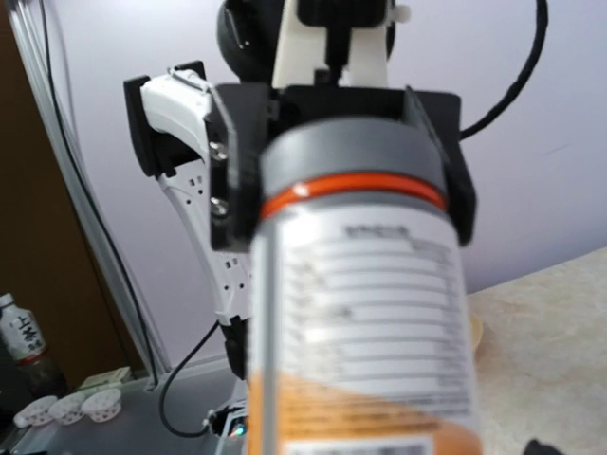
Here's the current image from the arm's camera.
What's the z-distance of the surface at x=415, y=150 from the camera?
113 mm

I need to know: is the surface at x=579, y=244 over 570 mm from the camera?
yes

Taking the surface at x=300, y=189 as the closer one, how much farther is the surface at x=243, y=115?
43 mm

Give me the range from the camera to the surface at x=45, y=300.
852 mm

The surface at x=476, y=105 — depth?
741 mm

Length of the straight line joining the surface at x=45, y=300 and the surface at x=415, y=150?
912 mm

